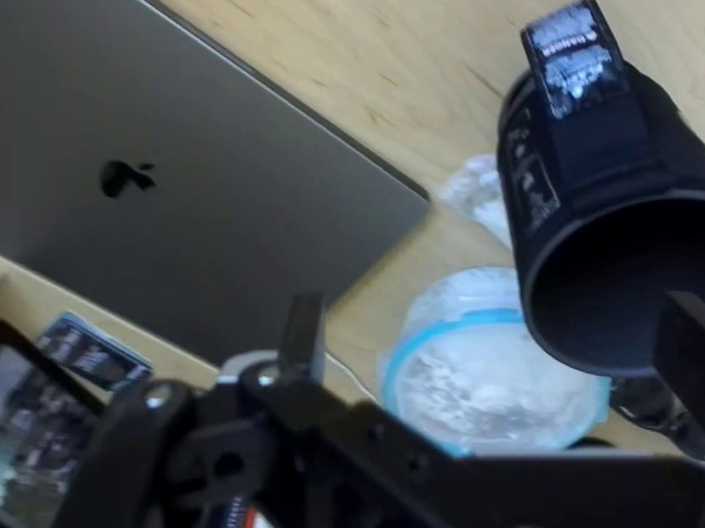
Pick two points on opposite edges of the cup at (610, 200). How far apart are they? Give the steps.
True span ≈ 10.0 cm
Endpoints: (518, 273), (695, 134)
Span in pixels = √((695 − 518)² + (273 − 134)²) = 225 px
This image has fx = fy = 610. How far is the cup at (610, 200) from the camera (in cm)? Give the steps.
Distance from the camera = focal length × true span / span in pixels = 610 × 10.0 / 225 = 27.1 cm
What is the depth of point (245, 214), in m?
0.44
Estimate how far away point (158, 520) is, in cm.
8.6
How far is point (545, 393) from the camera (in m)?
0.44
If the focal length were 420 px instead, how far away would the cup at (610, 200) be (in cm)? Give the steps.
Distance from the camera = focal length × true span / span in pixels = 420 × 10.0 / 225 = 18.7 cm
